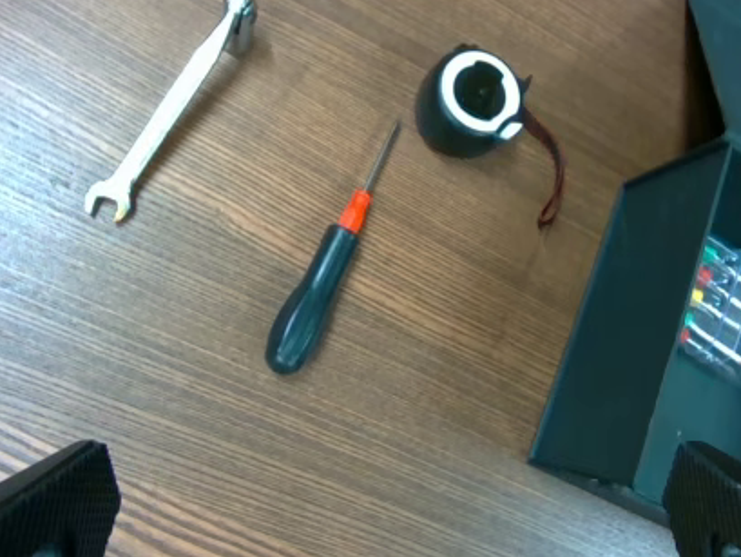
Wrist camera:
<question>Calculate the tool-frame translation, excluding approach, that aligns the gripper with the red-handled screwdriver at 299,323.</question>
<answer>Left 0.045 meters; down 0.077 meters.</answer>
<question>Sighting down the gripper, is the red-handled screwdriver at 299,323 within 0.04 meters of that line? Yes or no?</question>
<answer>No.</answer>
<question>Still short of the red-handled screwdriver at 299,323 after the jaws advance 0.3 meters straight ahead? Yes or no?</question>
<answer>No.</answer>
